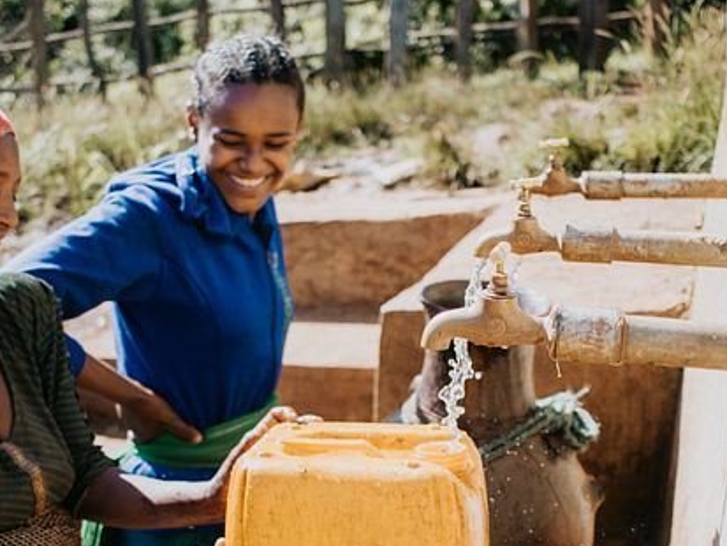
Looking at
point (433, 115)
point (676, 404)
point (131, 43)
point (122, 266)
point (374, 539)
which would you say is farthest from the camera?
point (131, 43)

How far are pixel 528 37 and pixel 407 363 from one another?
7145mm

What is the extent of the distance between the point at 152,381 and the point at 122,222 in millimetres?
352

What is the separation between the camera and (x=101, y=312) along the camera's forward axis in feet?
19.9

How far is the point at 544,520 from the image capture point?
291 cm

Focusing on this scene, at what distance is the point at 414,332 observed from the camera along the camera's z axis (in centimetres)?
396

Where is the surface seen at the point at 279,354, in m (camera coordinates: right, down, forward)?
(-0.18, 0.18, 2.81)

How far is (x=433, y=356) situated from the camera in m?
2.93

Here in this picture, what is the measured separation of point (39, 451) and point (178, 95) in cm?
893

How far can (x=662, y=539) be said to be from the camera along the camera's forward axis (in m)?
3.77

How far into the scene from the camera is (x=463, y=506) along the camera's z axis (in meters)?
1.40

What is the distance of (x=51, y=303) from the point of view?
2.20m

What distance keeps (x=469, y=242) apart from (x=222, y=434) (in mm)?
2072

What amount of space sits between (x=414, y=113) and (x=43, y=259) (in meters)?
6.95

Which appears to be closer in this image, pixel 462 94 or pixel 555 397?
pixel 555 397

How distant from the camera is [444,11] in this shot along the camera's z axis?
1250 cm

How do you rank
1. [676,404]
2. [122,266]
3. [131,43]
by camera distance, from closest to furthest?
1. [122,266]
2. [676,404]
3. [131,43]

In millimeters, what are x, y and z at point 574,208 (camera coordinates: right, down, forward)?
(760, -231, 4654)

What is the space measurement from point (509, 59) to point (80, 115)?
3.71m

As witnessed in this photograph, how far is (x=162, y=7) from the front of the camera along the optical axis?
50.6 ft

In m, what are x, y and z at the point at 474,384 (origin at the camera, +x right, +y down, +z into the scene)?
(0.25, 0.25, 2.93)

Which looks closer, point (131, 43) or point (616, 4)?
point (616, 4)

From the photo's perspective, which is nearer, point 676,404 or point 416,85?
point 676,404
